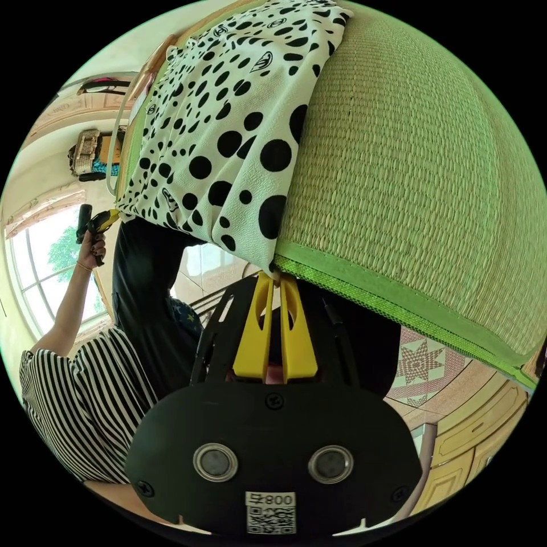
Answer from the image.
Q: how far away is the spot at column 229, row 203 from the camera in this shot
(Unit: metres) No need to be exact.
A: ~0.10 m.
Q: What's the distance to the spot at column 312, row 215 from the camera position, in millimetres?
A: ~91 mm.
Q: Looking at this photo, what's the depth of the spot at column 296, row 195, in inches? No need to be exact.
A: ~4 in.
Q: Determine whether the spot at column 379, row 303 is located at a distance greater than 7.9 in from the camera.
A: No.
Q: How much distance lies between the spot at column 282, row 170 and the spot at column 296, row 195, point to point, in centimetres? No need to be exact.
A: ~2 cm.
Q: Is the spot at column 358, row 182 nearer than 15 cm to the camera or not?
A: Yes.
